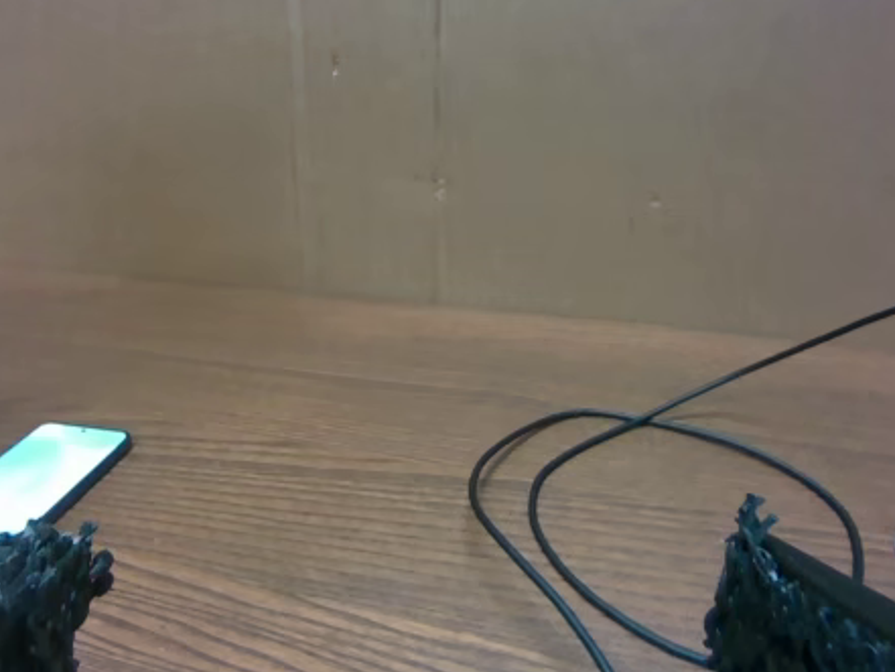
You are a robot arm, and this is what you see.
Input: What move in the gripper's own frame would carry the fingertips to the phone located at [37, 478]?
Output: You'd move 234 mm left, 189 mm down and 259 mm forward.
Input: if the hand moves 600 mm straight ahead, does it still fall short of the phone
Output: no
